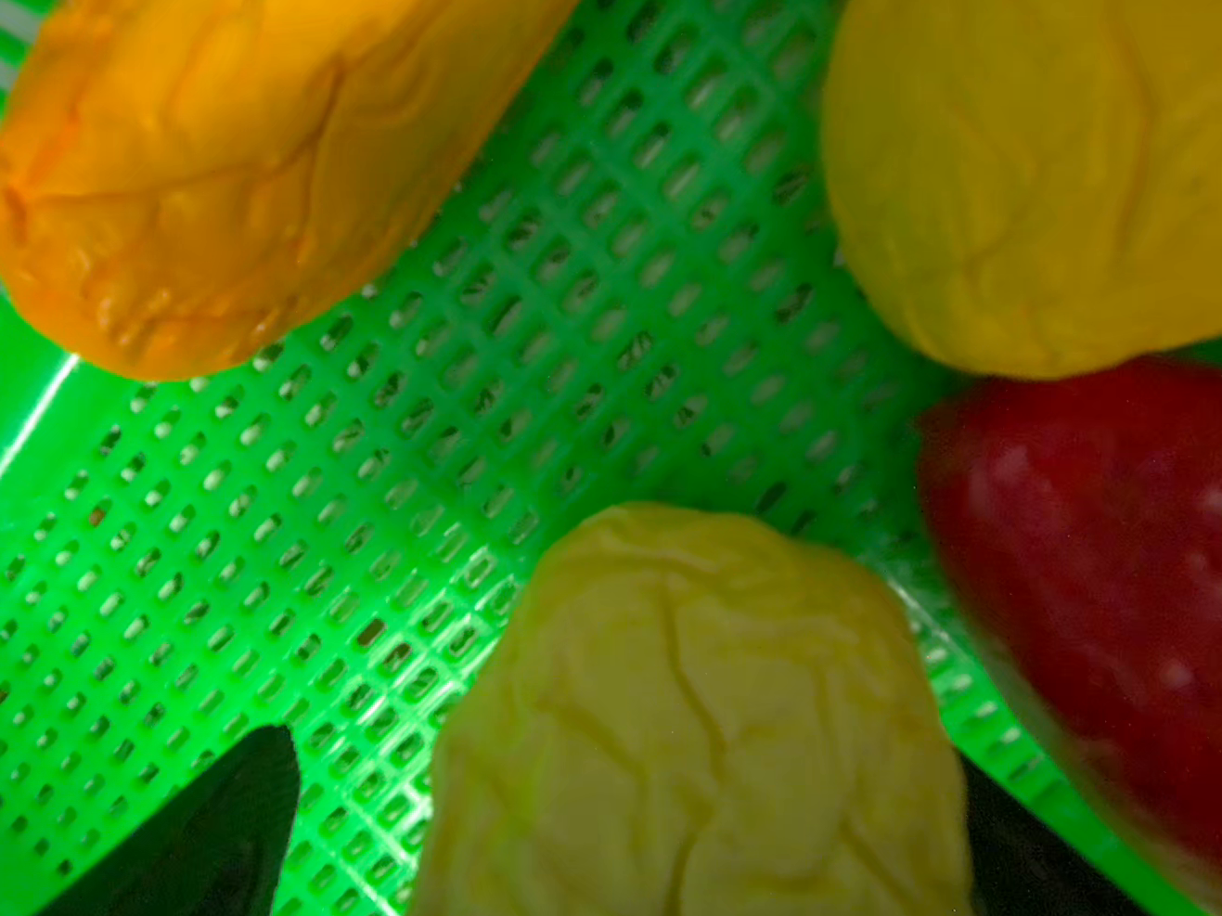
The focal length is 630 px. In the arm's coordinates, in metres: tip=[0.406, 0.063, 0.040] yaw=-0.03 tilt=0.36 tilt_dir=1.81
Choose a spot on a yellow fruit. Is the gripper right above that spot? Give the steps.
Yellow fruit: at (302, 29)
Going straight down, the gripper lands at: (600, 681)
Offset right in the image ≈ -0.028 m
Offset up in the image ≈ 0.091 m
Image right, in the arm's axes = (cos(yaw), sin(yaw)) = (cos(-0.03), sin(-0.03)) = (1.000, -0.030)
Image up, in the arm's axes = (-sin(yaw), cos(yaw)) = (0.030, 1.000)
Move = offset right · image right + offset up · image up = -0.028 · (1.000, -0.030) + 0.091 · (0.030, 1.000) = (-0.025, 0.092) m
New position = tip + move = (0.406, 0.063) + (-0.025, 0.092) = (0.381, 0.155) m
Length of the move = √((-0.025)² + 0.092²) = 0.095 m
Lined up (within 0.02 m)? 0.095 ≥ 0.02, so no
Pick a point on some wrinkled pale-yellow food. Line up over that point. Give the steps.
Wrinkled pale-yellow food: at (698, 775)
Going straight down, the gripper lands at: (600, 681)
Offset right in the image ≈ 0.014 m
Offset up in the image ≈ 0.017 m (measured parallel to the ground, though from here the point appears below the landing spot)
Image right, in the arm's axes = (cos(yaw), sin(yaw)) = (cos(-0.03), sin(-0.03)) = (1.000, -0.030)
Image up, in the arm's axes = (-sin(yaw), cos(yaw)) = (0.030, 1.000)
Move = offset right · image right + offset up · image up = 0.014 · (1.000, -0.030) + 0.017 · (0.030, 1.000) = (0.015, 0.017) m
New position = tip + move = (0.406, 0.063) + (0.015, 0.017) = (0.421, 0.080) m
Length of the move = √(0.015² + 0.017²) = 0.023 m
Lined up to begin with (within 0.02 m)? 0.023 ≥ 0.02, so no
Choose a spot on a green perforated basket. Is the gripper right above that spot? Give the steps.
Green perforated basket: at (61, 570)
Going straight down, the gripper lands at: (600, 681)
Offset right in the image ≈ -0.108 m
Offset up in the image ≈ 0.016 m
Image right, in the arm's axes = (cos(yaw), sin(yaw)) = (cos(-0.03), sin(-0.03)) = (1.000, -0.030)
Image up, in the arm's axes = (-sin(yaw), cos(yaw)) = (0.030, 1.000)
Move = offset right · image right + offset up · image up = -0.108 · (1.000, -0.030) + 0.016 · (0.030, 1.000) = (-0.108, 0.019) m
New position = tip + move = (0.406, 0.063) + (-0.108, 0.019) = (0.298, 0.082) m
Length of the move = √((-0.108)² + 0.019²) = 0.110 m
Lined up (within 0.02 m)? 0.110 ≥ 0.02, so no
